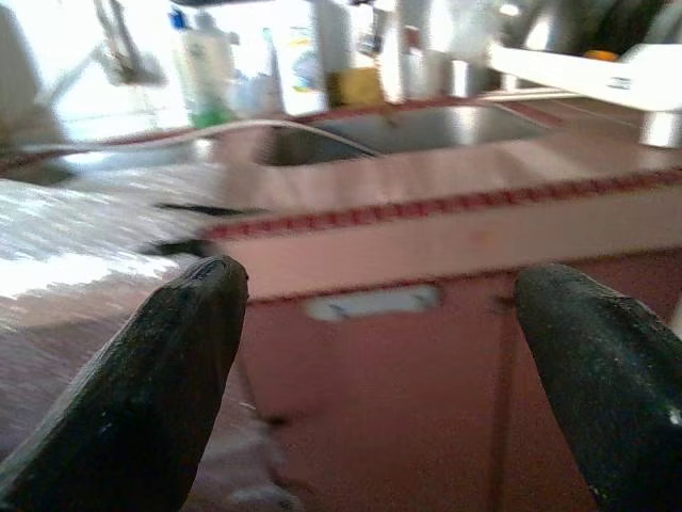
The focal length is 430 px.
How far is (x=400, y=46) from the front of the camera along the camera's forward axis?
29.26 inches

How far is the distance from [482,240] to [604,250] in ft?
0.409

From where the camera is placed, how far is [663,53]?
0.389 meters

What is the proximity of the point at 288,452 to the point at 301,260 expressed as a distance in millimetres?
340

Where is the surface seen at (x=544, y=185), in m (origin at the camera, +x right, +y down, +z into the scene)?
(0.183, -0.058, 0.381)

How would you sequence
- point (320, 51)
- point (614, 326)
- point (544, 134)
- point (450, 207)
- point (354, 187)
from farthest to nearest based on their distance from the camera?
point (320, 51) → point (544, 134) → point (354, 187) → point (450, 207) → point (614, 326)

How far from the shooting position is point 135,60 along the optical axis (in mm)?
813

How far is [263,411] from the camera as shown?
53.6 cm

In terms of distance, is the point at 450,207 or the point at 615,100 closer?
the point at 450,207

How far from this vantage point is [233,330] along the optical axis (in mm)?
92

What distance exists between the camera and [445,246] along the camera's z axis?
383mm

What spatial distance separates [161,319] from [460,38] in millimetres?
816

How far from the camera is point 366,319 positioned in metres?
0.475

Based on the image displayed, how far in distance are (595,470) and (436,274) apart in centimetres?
33.1

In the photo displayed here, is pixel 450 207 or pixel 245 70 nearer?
pixel 450 207

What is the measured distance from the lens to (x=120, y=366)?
0.060m

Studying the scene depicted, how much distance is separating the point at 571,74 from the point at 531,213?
26.6 cm

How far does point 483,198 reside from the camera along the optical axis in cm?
37.4

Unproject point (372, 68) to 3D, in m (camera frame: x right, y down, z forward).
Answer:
(0.062, -0.345, 0.811)

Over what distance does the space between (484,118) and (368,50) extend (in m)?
0.250

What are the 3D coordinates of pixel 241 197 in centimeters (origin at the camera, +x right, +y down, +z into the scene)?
(-10.1, -5.3, 43.3)

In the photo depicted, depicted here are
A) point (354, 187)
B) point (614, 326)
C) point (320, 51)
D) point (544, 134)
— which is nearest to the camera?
point (614, 326)
